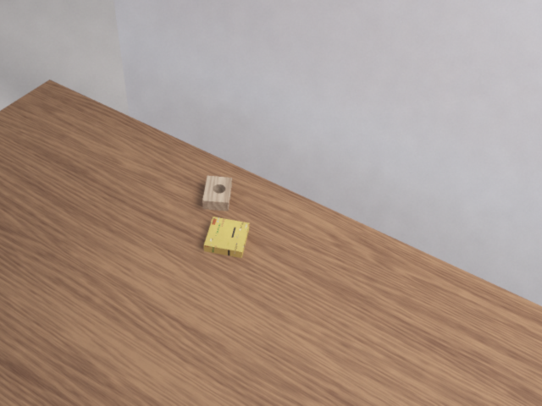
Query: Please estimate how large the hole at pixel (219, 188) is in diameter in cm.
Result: 2.9
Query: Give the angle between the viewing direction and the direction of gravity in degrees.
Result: 44
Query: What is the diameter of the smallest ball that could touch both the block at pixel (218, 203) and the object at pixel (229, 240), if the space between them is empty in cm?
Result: 3.9
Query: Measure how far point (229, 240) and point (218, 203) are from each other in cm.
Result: 10.8
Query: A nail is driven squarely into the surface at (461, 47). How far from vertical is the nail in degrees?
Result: 90
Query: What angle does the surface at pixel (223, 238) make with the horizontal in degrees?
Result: 0
